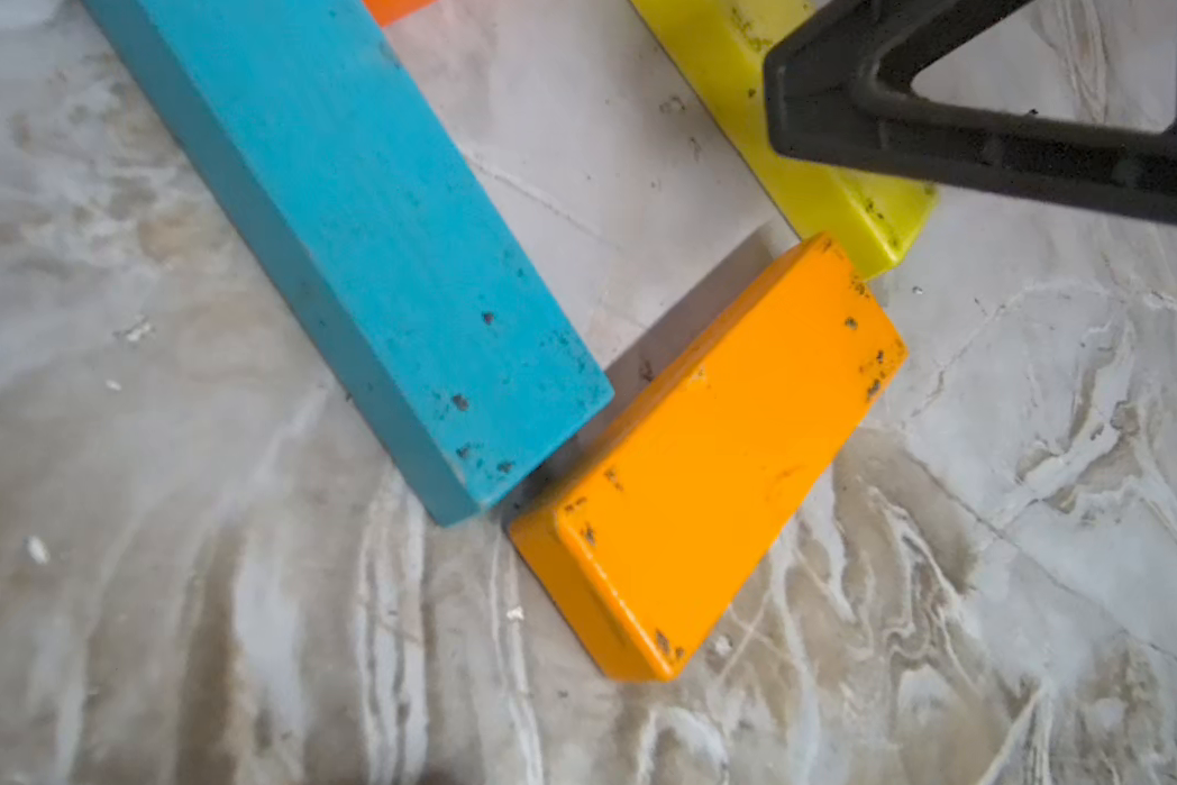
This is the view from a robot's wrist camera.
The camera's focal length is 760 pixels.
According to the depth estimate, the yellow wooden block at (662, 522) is 4.3 inches from the camera.
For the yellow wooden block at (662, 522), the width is 1.2 inches.
